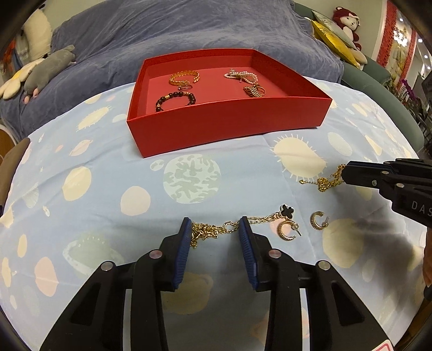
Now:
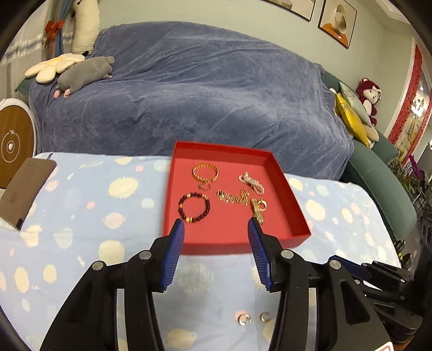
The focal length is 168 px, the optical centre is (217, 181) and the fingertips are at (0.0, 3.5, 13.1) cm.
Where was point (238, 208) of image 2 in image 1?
[230, 91]
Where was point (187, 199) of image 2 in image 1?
[166, 100]
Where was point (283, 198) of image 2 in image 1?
[283, 79]
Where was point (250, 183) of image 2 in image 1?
[239, 75]
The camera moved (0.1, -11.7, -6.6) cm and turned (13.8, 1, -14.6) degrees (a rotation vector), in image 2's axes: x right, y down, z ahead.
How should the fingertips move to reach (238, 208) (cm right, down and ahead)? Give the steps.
Match in image 1: (230, 91)
Lens distortion: too large to triangulate
Depth: about 32.7 cm
Right of the camera = (x - centre x) * depth / focal length = (238 - 217) * 32.7 / 168 = 4.1 cm
Down from the camera = (y - centre y) * depth / focal length = (208 - 181) * 32.7 / 168 = 5.3 cm
From the fingertips = (right, down, depth) - fingertips = (4.1, 5.3, 32.7) - (0.0, 3.5, 13.1) = (4.1, 1.8, 19.6) cm
Would the fingertips close on that exact spot? no
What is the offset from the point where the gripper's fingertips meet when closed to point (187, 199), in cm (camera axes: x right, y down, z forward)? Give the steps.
Match in image 1: (166, 100)
Lens distortion: too large to triangulate
Depth: about 31.6 cm
Right of the camera = (x - centre x) * depth / focal length = (187 - 217) * 31.6 / 168 = -5.6 cm
Down from the camera = (y - centre y) * depth / focal length = (199 - 181) * 31.6 / 168 = 3.4 cm
From the fingertips = (right, down, depth) - fingertips = (-5.6, 3.4, 31.6) - (0.0, 3.5, 13.1) = (-5.6, -0.1, 18.5) cm
Would the fingertips close on that exact spot? no
